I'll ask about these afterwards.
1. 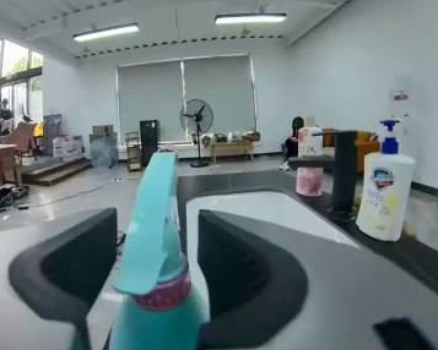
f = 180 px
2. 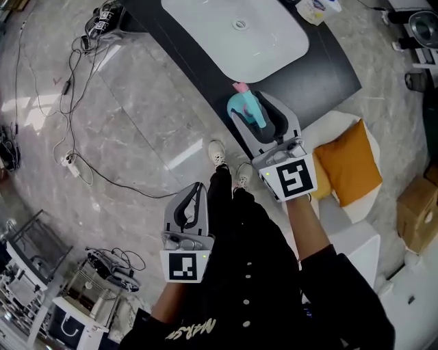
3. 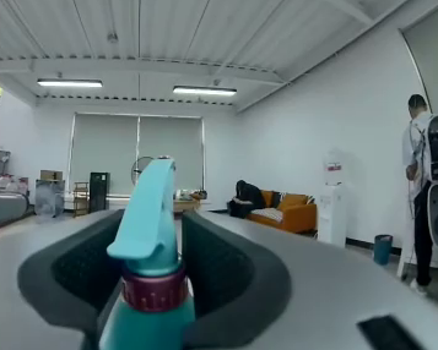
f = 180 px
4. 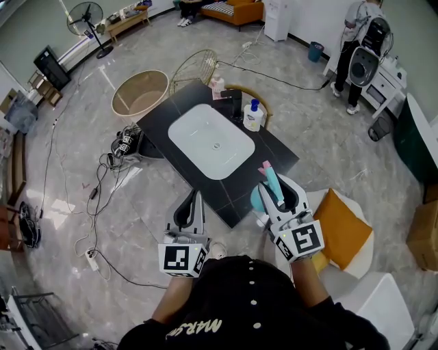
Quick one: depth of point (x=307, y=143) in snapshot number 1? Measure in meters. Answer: The depth is 0.53 m.
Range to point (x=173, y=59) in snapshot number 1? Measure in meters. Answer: Point (x=173, y=59) in snapshot number 1 sits about 3.66 m away.
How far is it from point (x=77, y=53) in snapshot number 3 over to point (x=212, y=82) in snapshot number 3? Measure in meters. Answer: 2.54 m or so.
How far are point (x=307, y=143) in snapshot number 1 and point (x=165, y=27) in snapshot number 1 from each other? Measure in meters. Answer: ~3.68 m
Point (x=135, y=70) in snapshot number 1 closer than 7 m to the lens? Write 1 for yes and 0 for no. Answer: 1
